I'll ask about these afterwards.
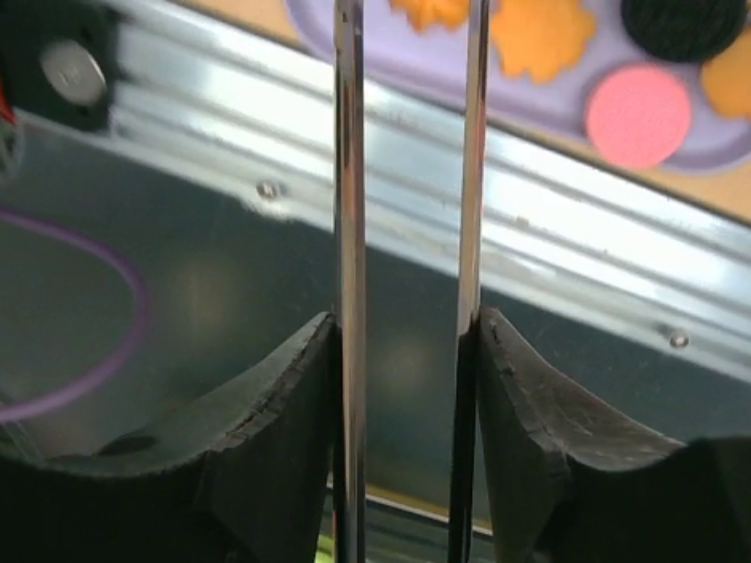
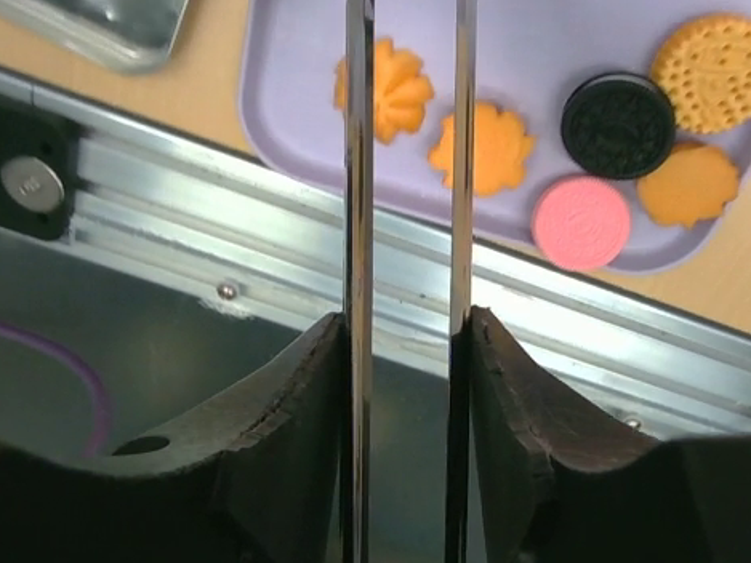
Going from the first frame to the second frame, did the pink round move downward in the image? yes
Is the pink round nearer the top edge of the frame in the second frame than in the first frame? no
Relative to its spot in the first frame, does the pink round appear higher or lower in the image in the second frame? lower
